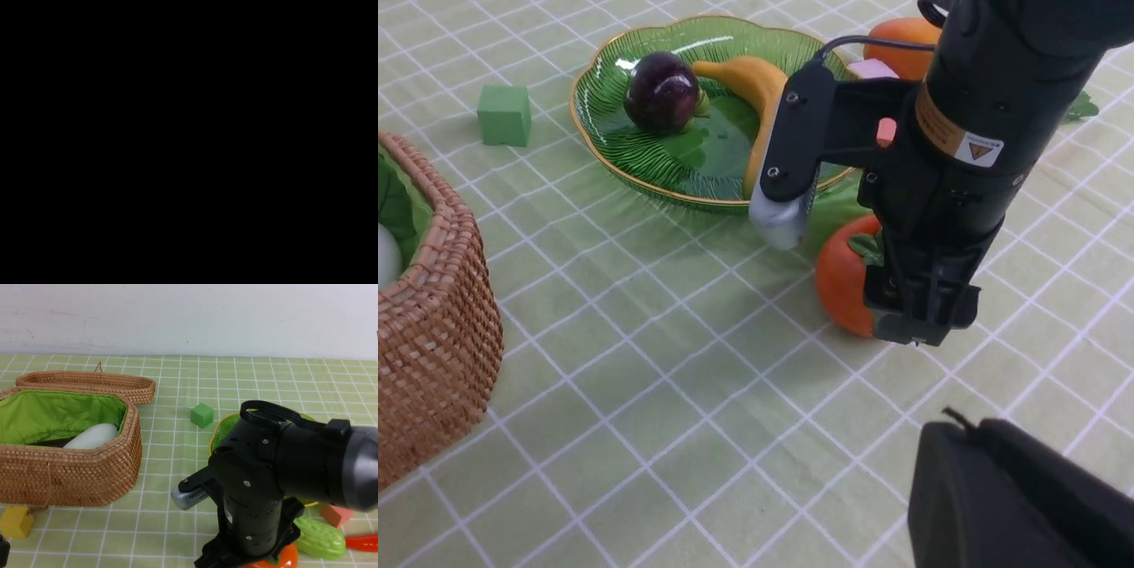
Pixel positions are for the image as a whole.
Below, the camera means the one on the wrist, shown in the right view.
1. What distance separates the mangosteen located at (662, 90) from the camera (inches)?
Roughly 22.8 in.
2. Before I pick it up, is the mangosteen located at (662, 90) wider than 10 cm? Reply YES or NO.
NO
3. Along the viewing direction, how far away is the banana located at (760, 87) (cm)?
Maybe 59.1 cm.
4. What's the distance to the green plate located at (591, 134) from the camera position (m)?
It's roughly 0.591 m from the lens.
